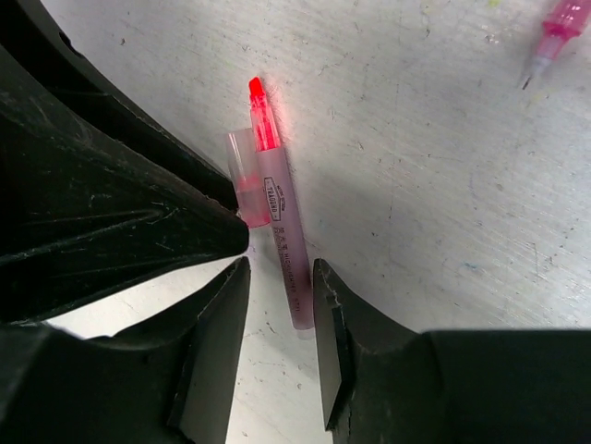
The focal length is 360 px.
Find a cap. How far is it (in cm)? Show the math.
Pixel: (245, 185)
Opposite edges: (237, 131), (255, 228)
Span in the image = √((255 − 237)² + (228 − 131)²) = 99 px
Actual span ≈ 4.0 cm
Distance from the camera = focal length × actual span / span in the image = 360 × 4.0 / 99 = 14.5 cm
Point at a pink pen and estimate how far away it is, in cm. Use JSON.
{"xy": [554, 26], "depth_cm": 8.7}
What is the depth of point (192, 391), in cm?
7.1
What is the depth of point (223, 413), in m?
0.104
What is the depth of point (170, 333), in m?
0.075
